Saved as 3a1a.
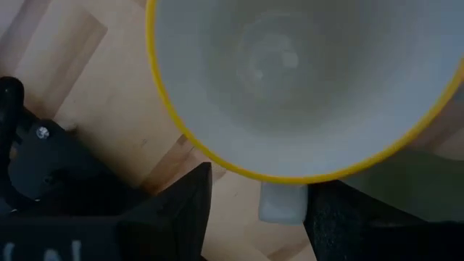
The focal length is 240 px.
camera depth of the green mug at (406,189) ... 173 millimeters
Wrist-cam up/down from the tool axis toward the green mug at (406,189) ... down
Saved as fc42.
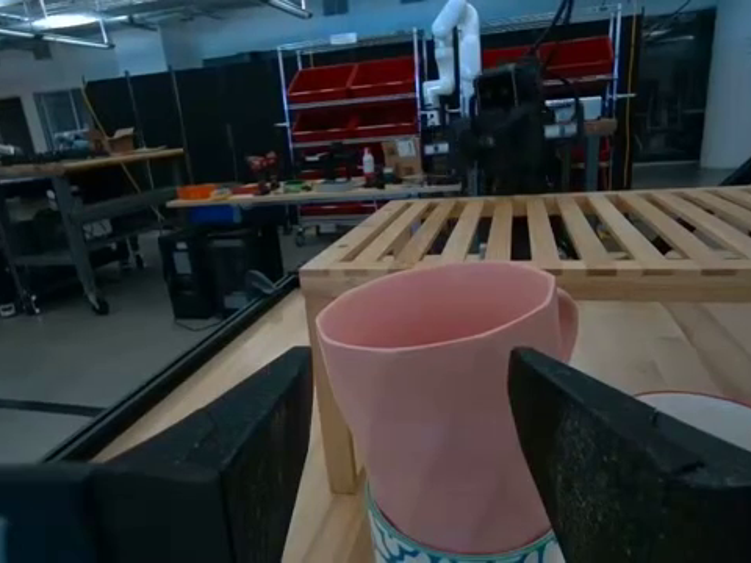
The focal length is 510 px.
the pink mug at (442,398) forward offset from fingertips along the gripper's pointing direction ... 37 millimeters
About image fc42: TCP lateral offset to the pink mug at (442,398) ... right by 10 millimeters
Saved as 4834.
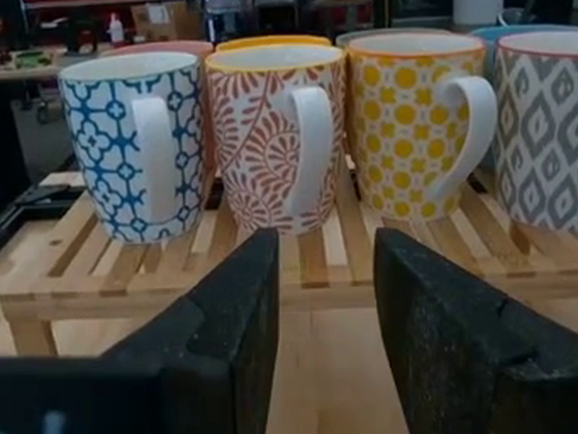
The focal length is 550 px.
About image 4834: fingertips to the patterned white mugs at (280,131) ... 192 millimeters
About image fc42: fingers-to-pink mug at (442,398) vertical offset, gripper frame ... down by 30 millimeters
